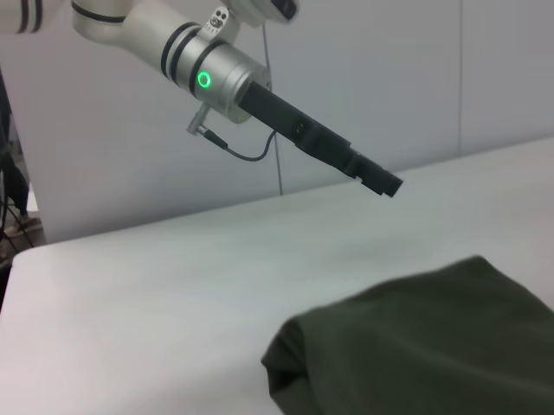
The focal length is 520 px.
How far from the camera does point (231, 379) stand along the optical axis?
0.463 meters

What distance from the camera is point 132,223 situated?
34.90 inches

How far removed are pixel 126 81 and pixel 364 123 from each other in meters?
0.419

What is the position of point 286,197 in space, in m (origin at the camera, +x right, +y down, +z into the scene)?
(0.008, -0.020, 0.930)

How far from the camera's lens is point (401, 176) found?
97.9 centimetres

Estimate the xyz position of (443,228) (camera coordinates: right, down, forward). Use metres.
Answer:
(0.222, 0.027, 0.725)

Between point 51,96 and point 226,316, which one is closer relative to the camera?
point 226,316

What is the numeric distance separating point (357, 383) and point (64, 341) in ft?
1.018

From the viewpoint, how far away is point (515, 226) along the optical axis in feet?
2.307

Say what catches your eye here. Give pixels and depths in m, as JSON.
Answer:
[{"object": "shirt", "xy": [415, 345], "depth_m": 0.462}]

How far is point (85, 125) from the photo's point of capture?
0.814m

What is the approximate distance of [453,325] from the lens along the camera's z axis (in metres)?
0.487

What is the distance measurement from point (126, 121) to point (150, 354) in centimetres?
43.9

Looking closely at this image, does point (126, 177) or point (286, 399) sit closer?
point (286, 399)

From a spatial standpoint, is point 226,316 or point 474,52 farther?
point 474,52

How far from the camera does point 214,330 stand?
539 mm

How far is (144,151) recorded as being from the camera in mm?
853

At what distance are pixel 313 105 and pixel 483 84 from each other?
352 mm
